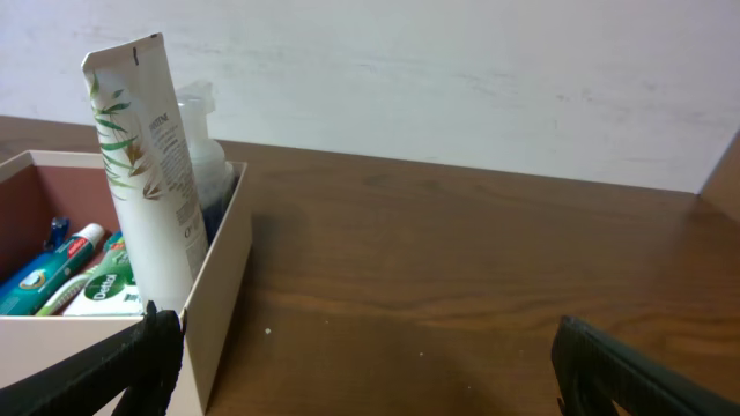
Q: Need the left-right offset of the bottle at pixel <212, 168> wrt the fingertips. Give it in cm. Format: JSON Positive means left.
A: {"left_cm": 11.7}
Q: What advance is still needed to bring the fingertips level with the bottle at pixel <212, 168> (cm)? Format: JSON
A: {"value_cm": 19.6}
